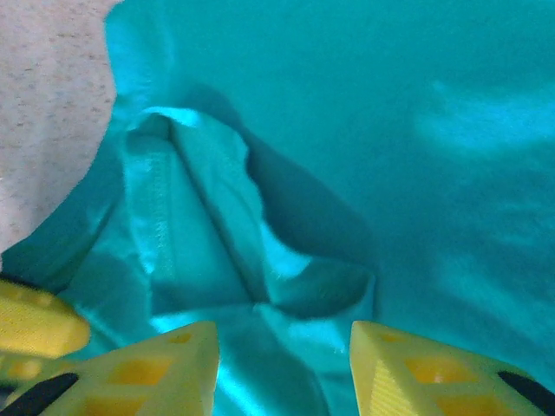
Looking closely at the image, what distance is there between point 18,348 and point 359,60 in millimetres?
202

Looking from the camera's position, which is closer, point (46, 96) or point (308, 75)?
point (308, 75)

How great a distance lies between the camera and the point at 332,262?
11.8 cm

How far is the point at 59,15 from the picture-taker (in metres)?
0.203

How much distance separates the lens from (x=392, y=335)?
80 mm

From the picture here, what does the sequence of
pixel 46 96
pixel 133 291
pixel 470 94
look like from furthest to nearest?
1. pixel 46 96
2. pixel 133 291
3. pixel 470 94

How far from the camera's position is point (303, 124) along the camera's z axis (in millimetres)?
133

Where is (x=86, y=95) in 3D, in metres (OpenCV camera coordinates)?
(-0.110, -0.066, 0.192)

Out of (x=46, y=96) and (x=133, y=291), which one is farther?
(x=46, y=96)

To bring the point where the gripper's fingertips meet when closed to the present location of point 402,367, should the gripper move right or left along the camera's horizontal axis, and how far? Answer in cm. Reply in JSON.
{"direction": "right", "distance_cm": 2.3}

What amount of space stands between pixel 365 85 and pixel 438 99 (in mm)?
26

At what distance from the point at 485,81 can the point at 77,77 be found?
0.206m

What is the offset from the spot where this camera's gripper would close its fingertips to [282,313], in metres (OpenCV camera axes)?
(0.000, 0.001, 0.025)

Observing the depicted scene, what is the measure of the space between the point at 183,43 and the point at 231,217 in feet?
0.272

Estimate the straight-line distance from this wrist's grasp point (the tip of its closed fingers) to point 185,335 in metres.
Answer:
0.027

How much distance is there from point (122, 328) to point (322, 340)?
0.103m

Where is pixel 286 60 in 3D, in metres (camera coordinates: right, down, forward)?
(0.003, -0.061, 0.137)

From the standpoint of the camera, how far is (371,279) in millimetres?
119

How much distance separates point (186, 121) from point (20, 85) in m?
0.156

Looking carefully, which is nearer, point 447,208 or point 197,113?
point 447,208

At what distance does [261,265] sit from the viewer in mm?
138

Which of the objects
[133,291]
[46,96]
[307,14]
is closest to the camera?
[307,14]

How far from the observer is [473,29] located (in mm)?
107

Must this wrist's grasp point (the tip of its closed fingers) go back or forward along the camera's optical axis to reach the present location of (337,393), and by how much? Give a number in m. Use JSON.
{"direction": "forward", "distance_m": 0.025}

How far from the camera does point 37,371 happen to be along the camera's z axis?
0.163m

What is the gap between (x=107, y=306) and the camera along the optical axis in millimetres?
166

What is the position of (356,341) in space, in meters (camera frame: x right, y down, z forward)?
(0.020, 0.033, 0.086)
